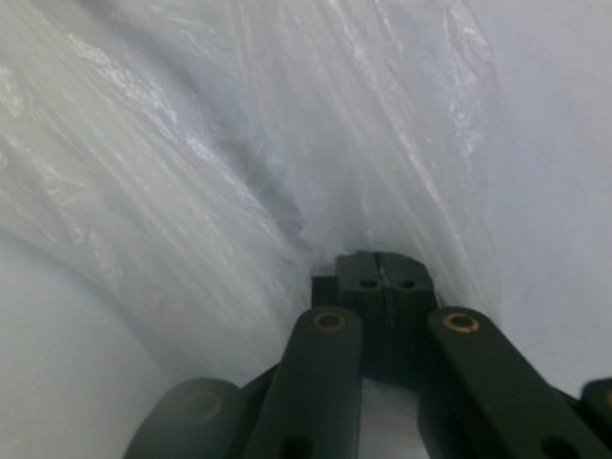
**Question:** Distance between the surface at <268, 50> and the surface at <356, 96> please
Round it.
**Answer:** ~3 cm

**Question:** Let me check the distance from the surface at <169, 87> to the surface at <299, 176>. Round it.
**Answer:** ~4 cm

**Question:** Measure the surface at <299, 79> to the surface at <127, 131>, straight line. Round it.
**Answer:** ~5 cm

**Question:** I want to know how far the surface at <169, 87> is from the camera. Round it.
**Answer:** ~12 cm

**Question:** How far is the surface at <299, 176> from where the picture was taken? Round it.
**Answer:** ~12 cm

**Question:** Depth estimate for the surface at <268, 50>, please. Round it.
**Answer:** ~13 cm

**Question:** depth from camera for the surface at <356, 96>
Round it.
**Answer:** ~13 cm

